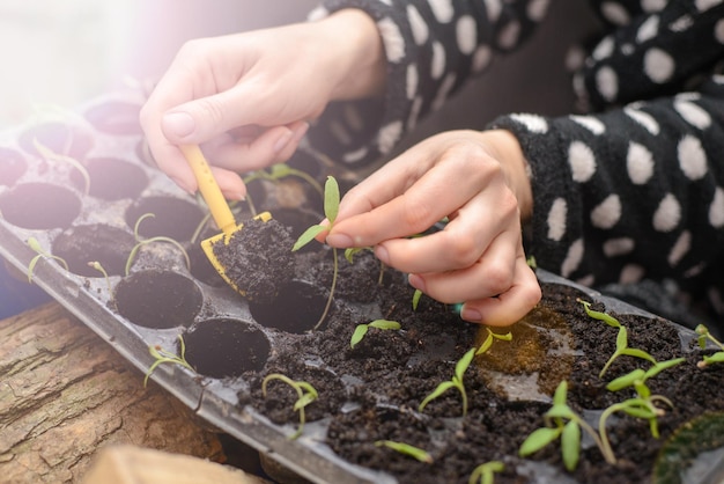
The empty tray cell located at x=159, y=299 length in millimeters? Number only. 44
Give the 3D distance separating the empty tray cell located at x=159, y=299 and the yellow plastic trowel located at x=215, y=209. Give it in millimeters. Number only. 55
